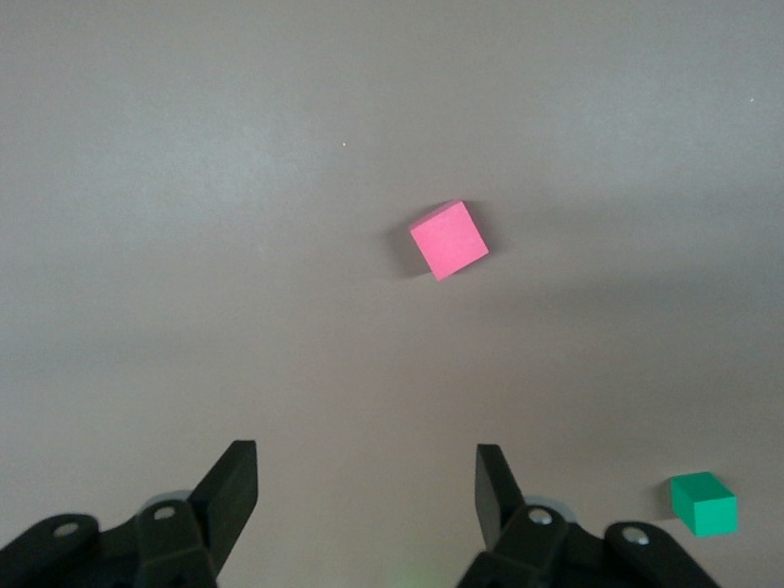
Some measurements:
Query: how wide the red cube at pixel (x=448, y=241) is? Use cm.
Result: 6.3 cm
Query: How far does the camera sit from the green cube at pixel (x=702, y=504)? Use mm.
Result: 554 mm
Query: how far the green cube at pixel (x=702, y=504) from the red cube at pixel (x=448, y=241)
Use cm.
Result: 43.7 cm
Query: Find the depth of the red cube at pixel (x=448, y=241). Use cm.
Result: 47.2 cm
